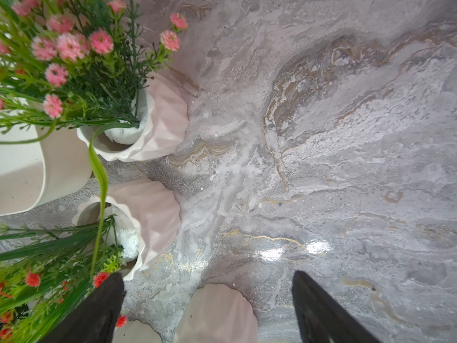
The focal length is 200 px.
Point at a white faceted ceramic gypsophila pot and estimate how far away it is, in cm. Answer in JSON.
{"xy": [161, 100], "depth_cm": 17.2}
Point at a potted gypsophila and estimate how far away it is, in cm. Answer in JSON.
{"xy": [44, 275], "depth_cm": 14.4}
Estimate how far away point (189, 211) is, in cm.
25.0
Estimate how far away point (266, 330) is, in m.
0.242
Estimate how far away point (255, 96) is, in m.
0.212
